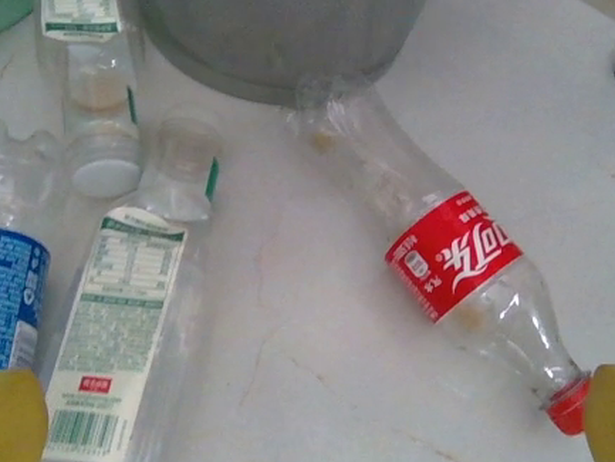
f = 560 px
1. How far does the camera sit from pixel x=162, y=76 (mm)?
384 millimeters
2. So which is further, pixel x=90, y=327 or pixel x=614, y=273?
Pixel x=614, y=273
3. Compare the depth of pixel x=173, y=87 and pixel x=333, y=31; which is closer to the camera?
Pixel x=333, y=31
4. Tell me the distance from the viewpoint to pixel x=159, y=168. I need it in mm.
305 millimeters
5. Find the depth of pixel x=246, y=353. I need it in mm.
303 millimeters
